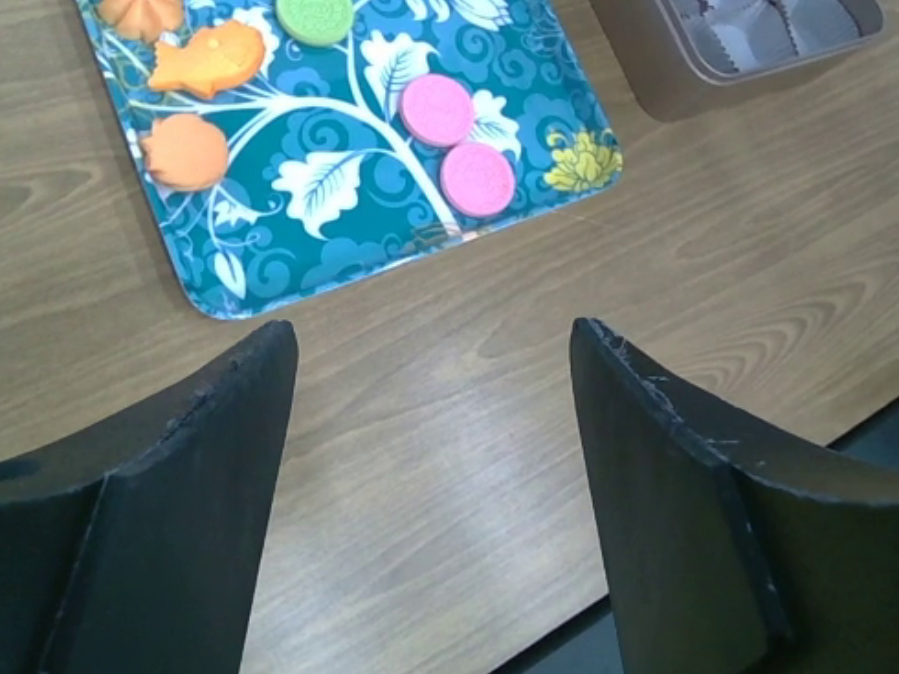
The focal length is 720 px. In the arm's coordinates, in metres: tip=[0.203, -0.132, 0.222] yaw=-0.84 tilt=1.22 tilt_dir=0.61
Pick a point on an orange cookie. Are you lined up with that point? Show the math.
Orange cookie: at (219, 57)
Going straight down, the gripper lands at: (296, 425)
Offset right in the picture ≈ -0.052 m
Offset up in the picture ≈ 0.181 m
Picture right, in the arm's axes = (cos(yaw), sin(yaw)) = (cos(-0.84), sin(-0.84)) = (0.667, -0.745)
Picture up, in the arm's axes = (-sin(yaw), cos(yaw)) = (0.745, 0.667)
Move = offset right · picture right + offset up · picture up = -0.052 · (0.667, -0.745) + 0.181 · (0.745, 0.667) = (0.100, 0.159) m
New position = tip + move = (0.203, -0.132) + (0.100, 0.159) = (0.303, 0.027) m
Length of the move = √(0.100² + 0.159²) = 0.188 m
Lined up (within 0.02 m)? 0.188 ≥ 0.02, so no
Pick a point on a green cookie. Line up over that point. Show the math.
Green cookie: at (312, 6)
Going straight down, the gripper lands at: (296, 425)
Offset right in the picture ≈ -0.006 m (measured in the arm's xy plane; from this camera angle, the point appears right of the landing spot)
Offset up in the picture ≈ 0.228 m
Picture right, in the arm's axes = (cos(yaw), sin(yaw)) = (cos(-0.84), sin(-0.84)) = (0.667, -0.745)
Picture up, in the arm's axes = (-sin(yaw), cos(yaw)) = (0.745, 0.667)
Move = offset right · picture right + offset up · picture up = -0.006 · (0.667, -0.745) + 0.228 · (0.745, 0.667) = (0.166, 0.157) m
New position = tip + move = (0.203, -0.132) + (0.166, 0.157) = (0.369, 0.025) m
Length of the move = √(0.166² + 0.157²) = 0.228 m
Lined up before moving (within 0.02 m)? 0.228 ≥ 0.02, so no
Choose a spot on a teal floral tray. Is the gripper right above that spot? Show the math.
Teal floral tray: at (329, 201)
Going straight down, the gripper lands at: (296, 425)
Offset right in the picture ≈ 0.010 m
Offset up in the picture ≈ 0.115 m
Picture right, in the arm's axes = (cos(yaw), sin(yaw)) = (cos(-0.84), sin(-0.84)) = (0.667, -0.745)
Picture up, in the arm's axes = (-sin(yaw), cos(yaw)) = (0.745, 0.667)
Move = offset right · picture right + offset up · picture up = 0.010 · (0.667, -0.745) + 0.115 · (0.745, 0.667) = (0.092, 0.069) m
New position = tip + move = (0.203, -0.132) + (0.092, 0.069) = (0.295, -0.063) m
Length of the move = √(0.092² + 0.069²) = 0.115 m
Lined up (within 0.02 m)? 0.115 ≥ 0.02, so no
